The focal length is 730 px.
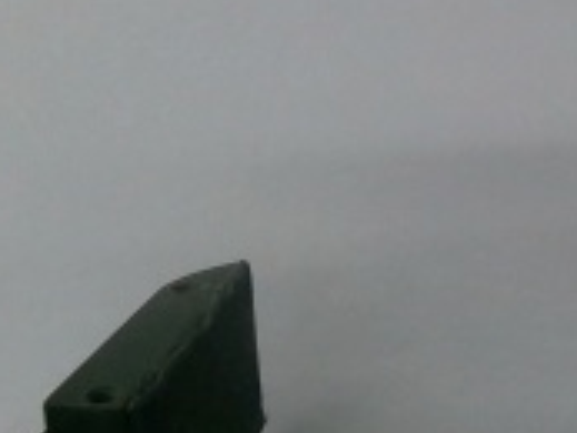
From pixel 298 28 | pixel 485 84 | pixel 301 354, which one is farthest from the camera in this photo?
pixel 298 28

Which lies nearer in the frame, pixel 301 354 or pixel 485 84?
pixel 301 354

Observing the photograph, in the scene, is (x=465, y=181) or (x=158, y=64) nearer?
(x=465, y=181)

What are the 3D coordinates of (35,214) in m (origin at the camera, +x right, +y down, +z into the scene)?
(-0.047, 0.000, 0.152)

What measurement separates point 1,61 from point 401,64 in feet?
0.297

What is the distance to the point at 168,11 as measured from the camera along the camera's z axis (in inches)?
7.06

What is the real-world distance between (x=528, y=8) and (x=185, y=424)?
121 mm

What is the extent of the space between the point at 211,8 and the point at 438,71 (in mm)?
57

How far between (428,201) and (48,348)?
6.9 centimetres

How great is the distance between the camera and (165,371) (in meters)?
0.073

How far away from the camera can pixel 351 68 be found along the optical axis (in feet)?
0.513

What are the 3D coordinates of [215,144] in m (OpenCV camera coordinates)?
(-0.014, -0.014, 0.152)

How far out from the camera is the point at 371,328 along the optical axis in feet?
0.399

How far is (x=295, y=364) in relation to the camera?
12.1 centimetres

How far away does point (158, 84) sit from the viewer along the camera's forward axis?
6.54 inches

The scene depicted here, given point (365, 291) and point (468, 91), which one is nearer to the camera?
point (365, 291)

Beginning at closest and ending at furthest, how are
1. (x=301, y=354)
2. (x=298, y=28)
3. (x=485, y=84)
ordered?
(x=301, y=354) < (x=485, y=84) < (x=298, y=28)

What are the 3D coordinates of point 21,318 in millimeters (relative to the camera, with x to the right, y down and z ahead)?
(-45, 18, 139)

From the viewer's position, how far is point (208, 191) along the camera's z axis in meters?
0.146

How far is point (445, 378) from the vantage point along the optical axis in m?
0.113

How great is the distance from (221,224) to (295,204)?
0.014m

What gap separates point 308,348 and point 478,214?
0.039 meters

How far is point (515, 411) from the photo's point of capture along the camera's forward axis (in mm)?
107
